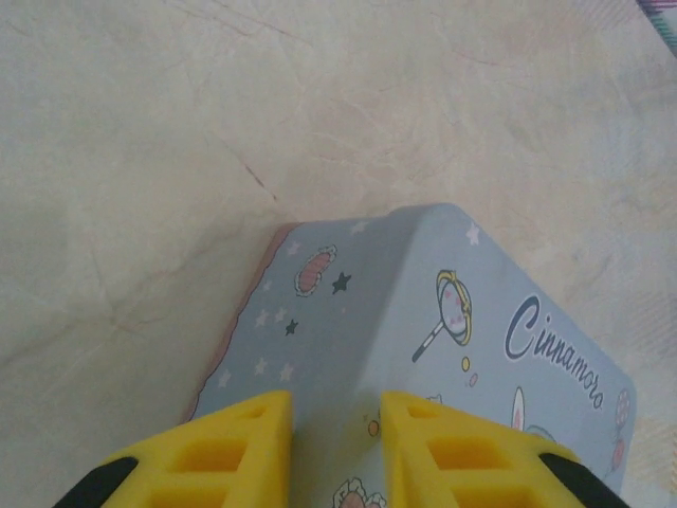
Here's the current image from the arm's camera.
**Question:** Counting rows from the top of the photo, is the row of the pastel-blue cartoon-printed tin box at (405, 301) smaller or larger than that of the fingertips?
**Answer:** Smaller

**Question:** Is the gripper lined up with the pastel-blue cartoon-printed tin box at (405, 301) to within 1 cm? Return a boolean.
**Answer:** False

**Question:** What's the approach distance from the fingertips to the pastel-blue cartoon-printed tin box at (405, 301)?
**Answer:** 1.5 cm

